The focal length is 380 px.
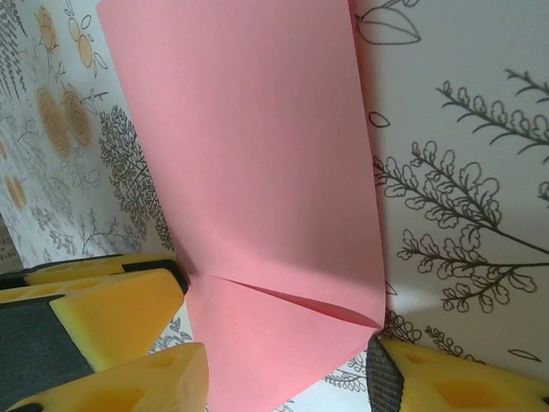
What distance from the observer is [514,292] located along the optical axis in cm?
6.5

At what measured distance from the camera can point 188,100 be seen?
4.44 inches

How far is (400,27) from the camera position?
0.065m

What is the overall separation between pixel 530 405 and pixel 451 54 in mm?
57

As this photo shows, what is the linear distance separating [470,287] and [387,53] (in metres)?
0.046

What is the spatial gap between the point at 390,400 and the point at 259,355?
6.6 cm

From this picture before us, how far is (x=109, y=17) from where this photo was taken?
13.2 cm

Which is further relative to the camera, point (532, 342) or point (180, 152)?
point (180, 152)

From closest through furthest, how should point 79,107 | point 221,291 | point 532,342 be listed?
point 532,342, point 221,291, point 79,107

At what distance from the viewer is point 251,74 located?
9.3cm

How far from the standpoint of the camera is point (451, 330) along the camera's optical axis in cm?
7.7

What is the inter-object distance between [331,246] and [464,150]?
0.127ft

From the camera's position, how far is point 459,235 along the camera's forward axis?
0.228 feet

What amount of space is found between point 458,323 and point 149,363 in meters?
0.063

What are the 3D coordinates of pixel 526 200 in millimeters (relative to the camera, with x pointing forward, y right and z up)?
(59, 40, 1)

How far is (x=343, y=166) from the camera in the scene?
83 mm

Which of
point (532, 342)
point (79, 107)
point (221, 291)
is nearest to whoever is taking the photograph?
point (532, 342)

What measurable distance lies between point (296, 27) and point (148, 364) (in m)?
0.075

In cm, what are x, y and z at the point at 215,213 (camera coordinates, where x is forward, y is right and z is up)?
(12.2, -1.9, -0.2)

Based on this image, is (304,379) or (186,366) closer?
(186,366)

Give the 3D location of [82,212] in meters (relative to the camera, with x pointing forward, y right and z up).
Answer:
(0.235, -0.117, -0.004)

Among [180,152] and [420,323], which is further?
[180,152]

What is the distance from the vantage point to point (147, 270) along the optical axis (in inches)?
5.54
